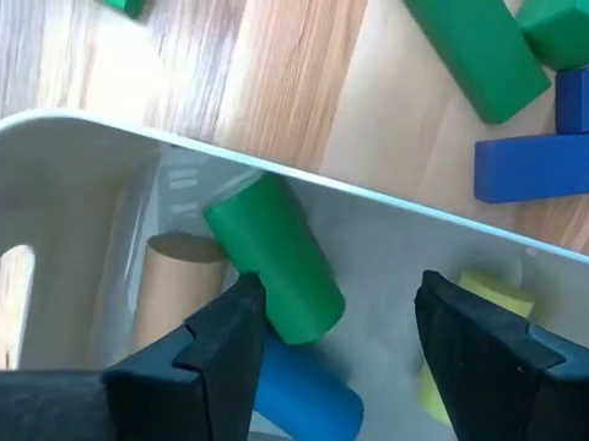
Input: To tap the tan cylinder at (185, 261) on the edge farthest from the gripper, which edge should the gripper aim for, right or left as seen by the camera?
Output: left
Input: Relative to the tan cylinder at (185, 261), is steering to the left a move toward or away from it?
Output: toward
